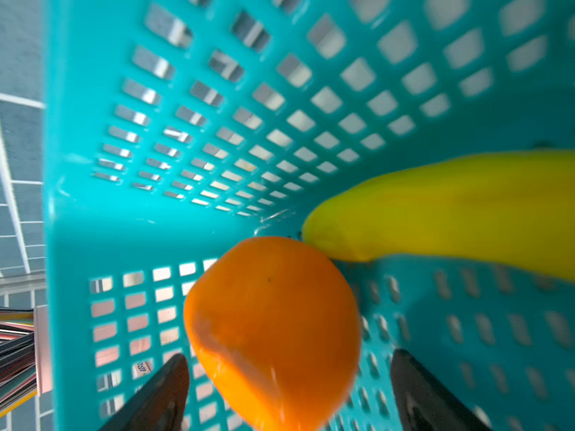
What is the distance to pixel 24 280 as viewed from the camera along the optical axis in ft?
1.808

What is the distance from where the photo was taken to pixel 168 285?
131 mm

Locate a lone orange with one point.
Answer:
[271,328]

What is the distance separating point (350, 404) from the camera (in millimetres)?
118

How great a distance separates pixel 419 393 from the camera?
0.071 m

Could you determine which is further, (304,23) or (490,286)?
(490,286)

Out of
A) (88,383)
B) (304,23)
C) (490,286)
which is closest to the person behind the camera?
(304,23)

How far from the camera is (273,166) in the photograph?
4.19 inches

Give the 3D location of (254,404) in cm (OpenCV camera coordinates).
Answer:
(-1.1, 6.0, 7.9)

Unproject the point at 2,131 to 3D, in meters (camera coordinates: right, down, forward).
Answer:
(-0.210, -0.057, 0.181)

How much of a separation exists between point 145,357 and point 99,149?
0.094m

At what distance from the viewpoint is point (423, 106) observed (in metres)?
0.081

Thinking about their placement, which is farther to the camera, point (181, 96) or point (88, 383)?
point (88, 383)

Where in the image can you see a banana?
(476, 208)

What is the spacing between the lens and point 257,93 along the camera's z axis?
0.074m

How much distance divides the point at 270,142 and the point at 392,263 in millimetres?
68

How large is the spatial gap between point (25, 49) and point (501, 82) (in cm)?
21.9

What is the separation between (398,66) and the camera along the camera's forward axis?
2.69 inches

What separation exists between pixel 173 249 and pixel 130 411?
3.16 inches
